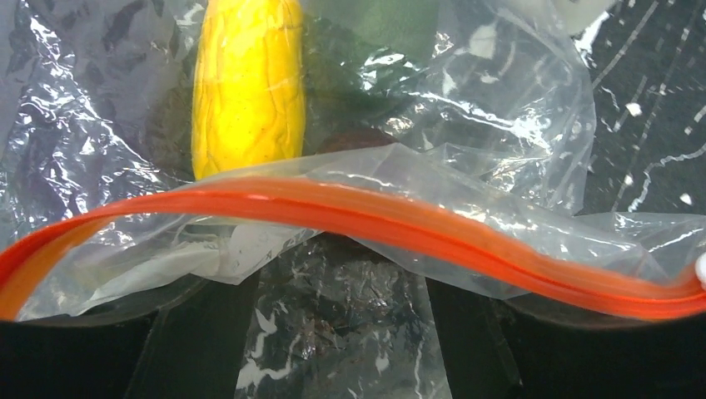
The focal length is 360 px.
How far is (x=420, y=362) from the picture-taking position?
16.5cm

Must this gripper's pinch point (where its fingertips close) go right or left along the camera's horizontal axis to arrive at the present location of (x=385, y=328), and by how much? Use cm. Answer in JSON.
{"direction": "right", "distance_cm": 2.1}

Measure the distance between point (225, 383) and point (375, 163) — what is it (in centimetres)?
10.4

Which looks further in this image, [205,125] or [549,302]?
[205,125]

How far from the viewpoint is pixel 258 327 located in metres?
0.17

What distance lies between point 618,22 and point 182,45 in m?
0.22

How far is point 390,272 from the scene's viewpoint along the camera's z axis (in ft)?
0.56

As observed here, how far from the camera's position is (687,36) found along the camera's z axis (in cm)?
17.8

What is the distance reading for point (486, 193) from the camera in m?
0.16

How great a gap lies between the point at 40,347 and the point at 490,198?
15.8 cm

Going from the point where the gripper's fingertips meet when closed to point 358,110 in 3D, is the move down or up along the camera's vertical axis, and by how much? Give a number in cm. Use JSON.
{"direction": "up", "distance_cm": 6.4}

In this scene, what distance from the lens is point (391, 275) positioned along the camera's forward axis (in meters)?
0.17

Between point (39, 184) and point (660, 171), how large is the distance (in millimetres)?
306

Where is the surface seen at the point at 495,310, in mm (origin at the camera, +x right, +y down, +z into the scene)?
(33, 24, 79)

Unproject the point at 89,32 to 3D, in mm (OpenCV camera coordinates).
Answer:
(-135, -90, 187)

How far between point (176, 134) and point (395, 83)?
0.370ft

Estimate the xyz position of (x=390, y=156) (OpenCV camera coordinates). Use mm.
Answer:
(21, -22, 167)

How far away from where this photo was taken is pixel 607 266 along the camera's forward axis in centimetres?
15.8

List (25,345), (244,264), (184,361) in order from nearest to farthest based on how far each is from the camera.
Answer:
(25,345) → (184,361) → (244,264)

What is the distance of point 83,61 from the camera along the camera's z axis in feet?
0.61

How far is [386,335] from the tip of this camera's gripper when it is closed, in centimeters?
5.2

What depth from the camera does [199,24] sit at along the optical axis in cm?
18.7

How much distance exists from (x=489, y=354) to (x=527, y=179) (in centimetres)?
11.2

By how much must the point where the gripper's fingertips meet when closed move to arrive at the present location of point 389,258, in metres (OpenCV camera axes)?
(0.022, 0.008, 0.018)

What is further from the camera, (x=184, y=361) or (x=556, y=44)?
(x=556, y=44)

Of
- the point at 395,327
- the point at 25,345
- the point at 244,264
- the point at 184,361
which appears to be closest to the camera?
the point at 25,345

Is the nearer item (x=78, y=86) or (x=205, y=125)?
(x=205, y=125)
